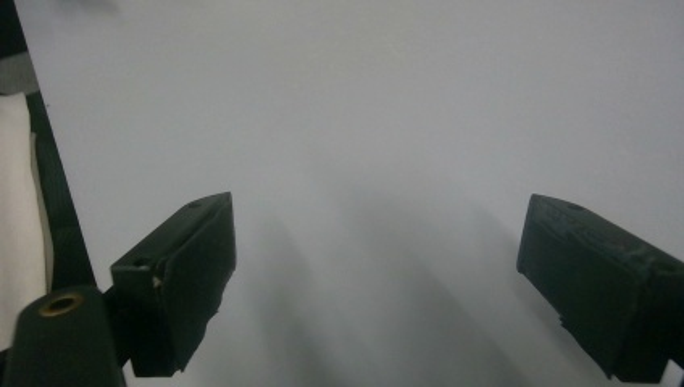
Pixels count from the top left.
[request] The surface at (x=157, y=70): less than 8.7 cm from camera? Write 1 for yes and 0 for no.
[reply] 0
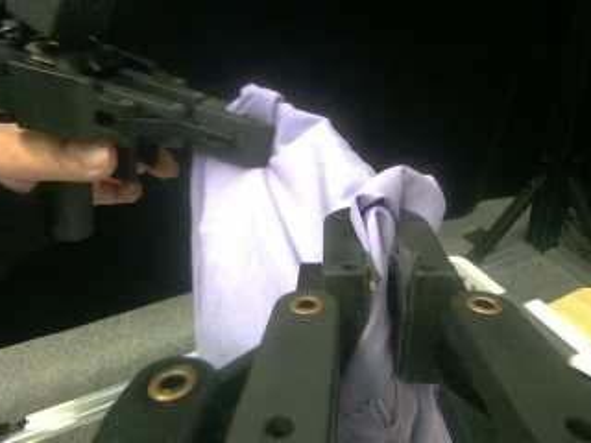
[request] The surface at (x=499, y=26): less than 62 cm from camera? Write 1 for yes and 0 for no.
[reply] 0
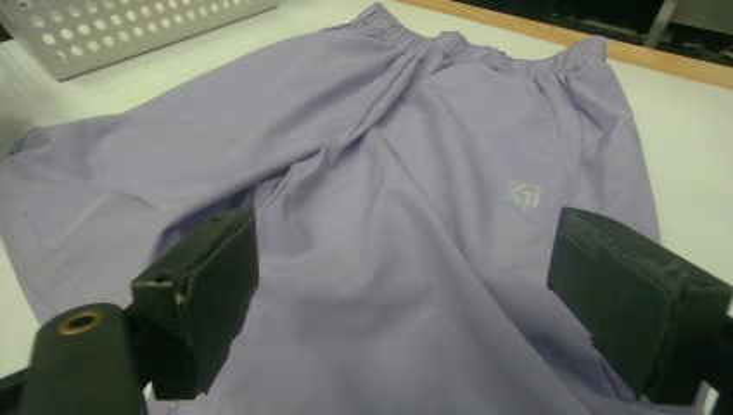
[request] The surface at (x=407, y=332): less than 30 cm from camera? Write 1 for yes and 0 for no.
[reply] 1
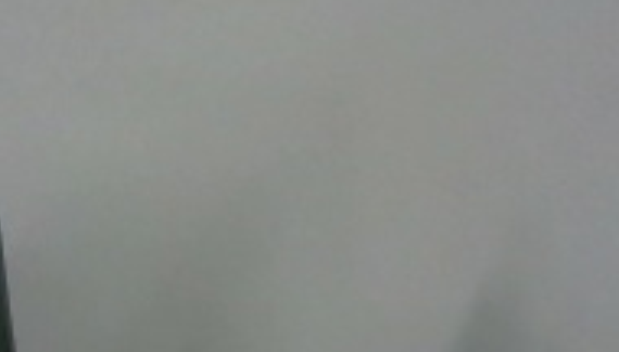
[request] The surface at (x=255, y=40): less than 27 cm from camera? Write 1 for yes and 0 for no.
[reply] 1
